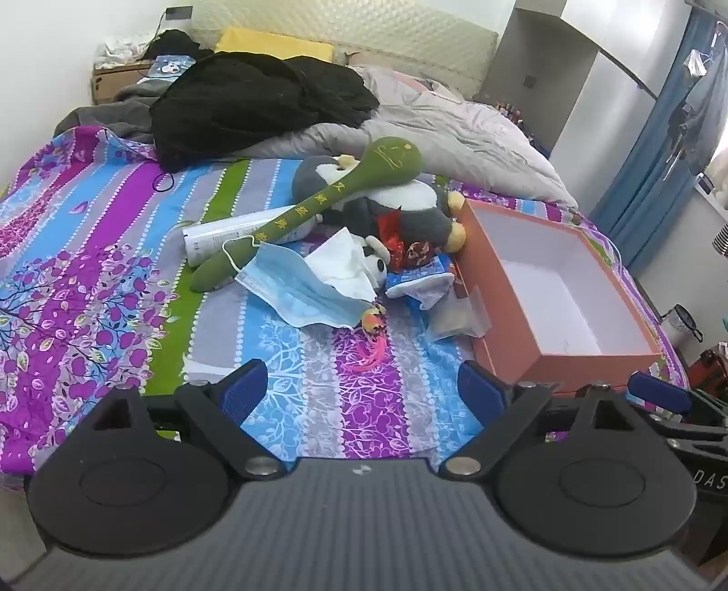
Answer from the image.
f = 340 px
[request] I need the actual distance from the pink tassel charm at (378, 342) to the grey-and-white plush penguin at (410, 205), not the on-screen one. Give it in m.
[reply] approx. 0.240 metres
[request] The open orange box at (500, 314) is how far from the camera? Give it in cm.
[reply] approx. 43.1 centimetres
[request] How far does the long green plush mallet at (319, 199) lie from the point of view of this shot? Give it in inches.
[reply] approx. 20.1 inches
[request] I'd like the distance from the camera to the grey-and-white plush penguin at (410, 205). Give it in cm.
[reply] approx. 55.2 centimetres
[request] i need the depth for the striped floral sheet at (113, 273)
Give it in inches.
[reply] approx. 15.9 inches
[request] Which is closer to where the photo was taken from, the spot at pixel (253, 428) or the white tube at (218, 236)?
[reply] the spot at pixel (253, 428)
